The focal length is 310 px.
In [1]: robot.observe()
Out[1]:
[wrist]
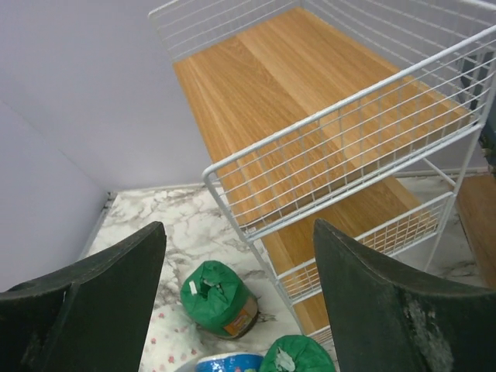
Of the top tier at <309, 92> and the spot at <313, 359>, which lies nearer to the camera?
The top tier at <309, 92>.
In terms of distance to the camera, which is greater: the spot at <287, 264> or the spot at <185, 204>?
The spot at <185, 204>.
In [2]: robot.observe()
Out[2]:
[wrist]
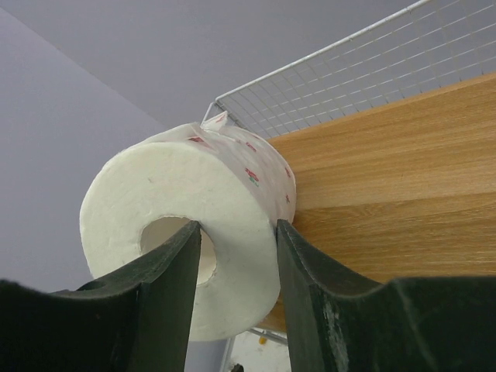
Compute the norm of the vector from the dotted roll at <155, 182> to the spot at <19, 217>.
53.3 cm.
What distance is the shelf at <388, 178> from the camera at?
21.6 cm.
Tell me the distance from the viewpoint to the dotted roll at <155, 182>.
14.2 cm.
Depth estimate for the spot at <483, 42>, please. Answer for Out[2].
19.6 cm.
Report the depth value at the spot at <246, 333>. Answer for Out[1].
57.5 cm.
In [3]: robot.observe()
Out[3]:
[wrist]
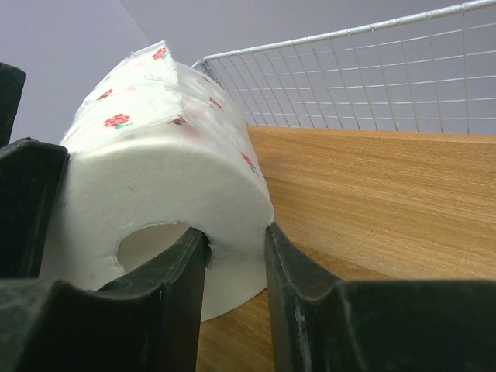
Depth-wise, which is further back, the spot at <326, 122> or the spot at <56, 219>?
The spot at <326, 122>.
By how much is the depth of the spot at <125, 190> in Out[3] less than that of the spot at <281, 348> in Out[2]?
55.2 cm.
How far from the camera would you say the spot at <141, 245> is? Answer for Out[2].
15.3 cm.
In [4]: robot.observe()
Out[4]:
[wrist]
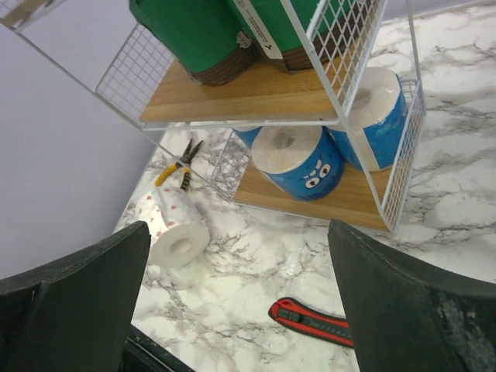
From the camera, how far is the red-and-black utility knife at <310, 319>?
40.8 cm.
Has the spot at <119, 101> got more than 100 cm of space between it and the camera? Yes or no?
No.
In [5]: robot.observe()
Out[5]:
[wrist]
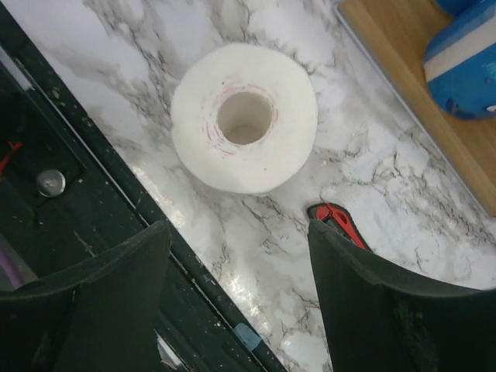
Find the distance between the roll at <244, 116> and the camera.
25.1 cm.
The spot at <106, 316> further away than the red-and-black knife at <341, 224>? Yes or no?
No.
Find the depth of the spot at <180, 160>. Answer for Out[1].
80.1 cm.
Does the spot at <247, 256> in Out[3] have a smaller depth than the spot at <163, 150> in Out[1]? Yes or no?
Yes.
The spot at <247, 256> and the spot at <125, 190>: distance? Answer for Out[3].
6.3 cm.
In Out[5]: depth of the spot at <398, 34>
32.7 cm.
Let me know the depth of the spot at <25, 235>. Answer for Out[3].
9.8 cm.
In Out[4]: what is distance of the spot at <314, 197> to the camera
47.8 cm.
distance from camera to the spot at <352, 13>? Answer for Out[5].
32.7 cm.
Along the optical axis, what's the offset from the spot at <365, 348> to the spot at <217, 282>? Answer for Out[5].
27.6 cm.
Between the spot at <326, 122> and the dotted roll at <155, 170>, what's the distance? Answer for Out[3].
16.3 cm.
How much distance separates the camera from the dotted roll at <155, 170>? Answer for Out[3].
10.2 cm.
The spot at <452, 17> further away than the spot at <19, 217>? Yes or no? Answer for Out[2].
No.
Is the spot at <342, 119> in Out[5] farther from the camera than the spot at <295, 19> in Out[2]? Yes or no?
No.
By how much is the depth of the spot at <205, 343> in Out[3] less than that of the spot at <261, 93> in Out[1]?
21.0 cm.
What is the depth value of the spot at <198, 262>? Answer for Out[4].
57.8 cm.
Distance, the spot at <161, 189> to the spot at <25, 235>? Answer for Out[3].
4.6 cm.
